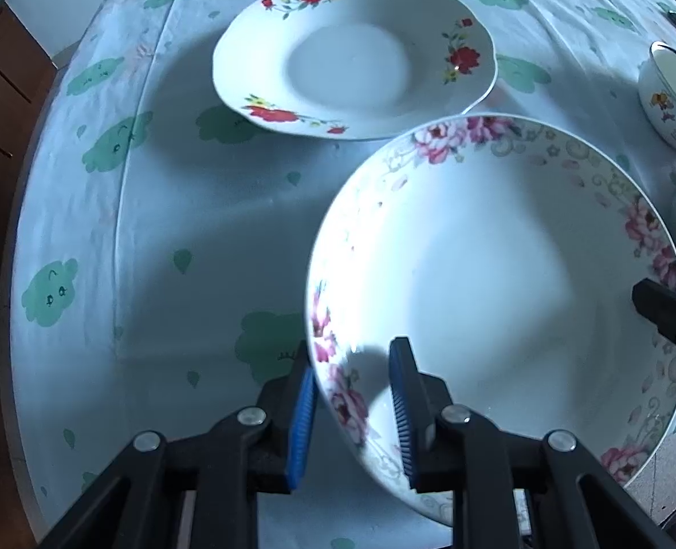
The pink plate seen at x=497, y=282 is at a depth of 14.8 cm.
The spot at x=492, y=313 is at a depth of 14.5 cm.
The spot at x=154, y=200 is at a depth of 19.4 cm.
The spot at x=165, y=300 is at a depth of 17.8 cm.
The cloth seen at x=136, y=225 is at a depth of 19.2 cm.
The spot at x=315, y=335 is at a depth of 11.5 cm.
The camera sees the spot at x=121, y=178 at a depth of 20.2 cm.
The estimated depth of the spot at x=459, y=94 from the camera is 17.0 cm.
